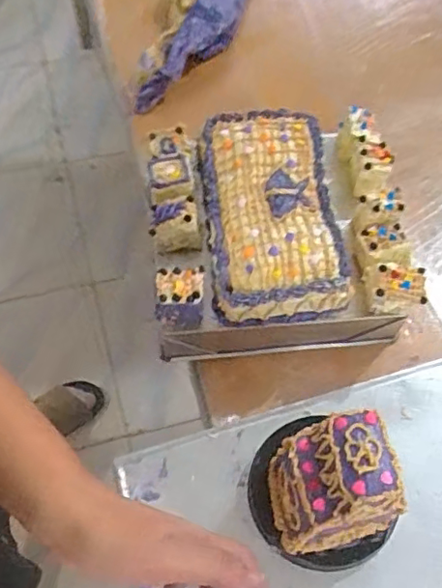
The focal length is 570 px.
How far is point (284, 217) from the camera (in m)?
0.460
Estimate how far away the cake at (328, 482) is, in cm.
39.6
